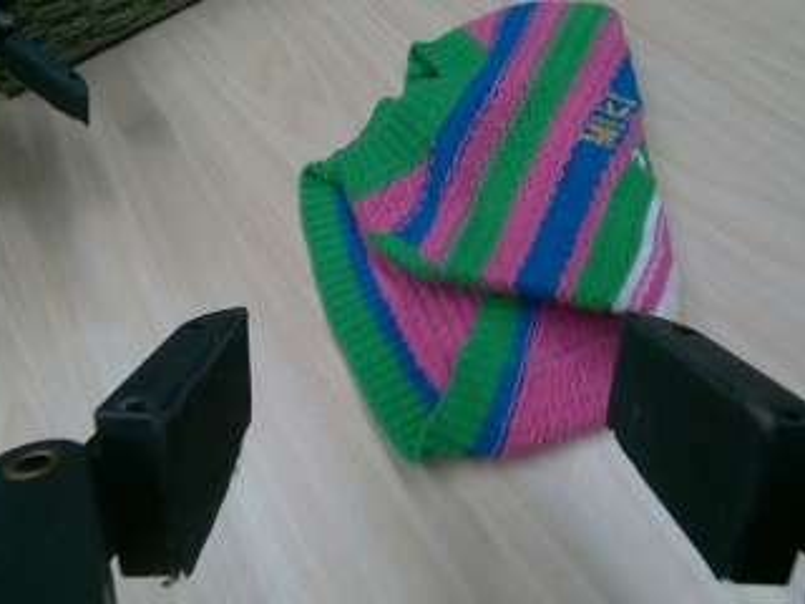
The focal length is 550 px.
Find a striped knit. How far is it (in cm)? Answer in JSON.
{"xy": [486, 232], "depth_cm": 20.8}
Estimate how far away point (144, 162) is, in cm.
28.6
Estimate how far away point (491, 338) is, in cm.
19.5
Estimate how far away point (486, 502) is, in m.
0.178
